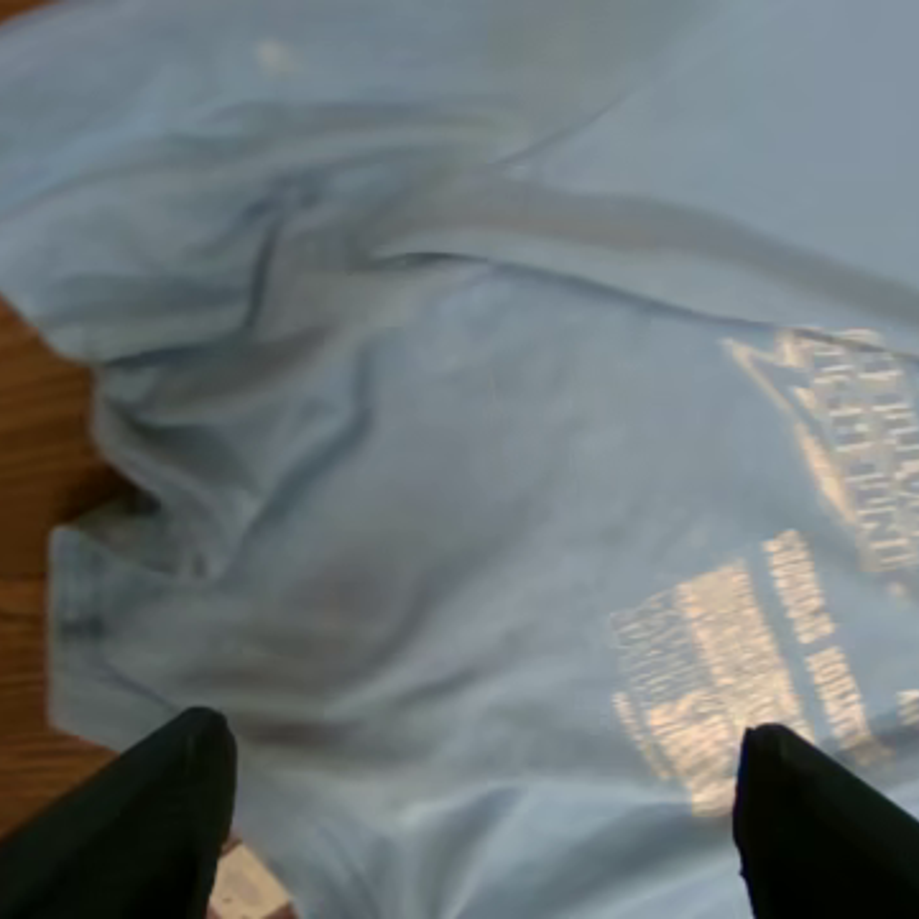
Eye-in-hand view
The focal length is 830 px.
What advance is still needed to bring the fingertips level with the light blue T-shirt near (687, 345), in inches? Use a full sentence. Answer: Depth-wise, along the approach, the light blue T-shirt near (687, 345) lies in front of the fingers by 6.9 in.
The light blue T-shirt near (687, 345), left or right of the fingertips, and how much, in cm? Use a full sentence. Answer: The TCP must translate sideways to align with the light blue T-shirt near (687, 345), by 6.1 cm to the right.
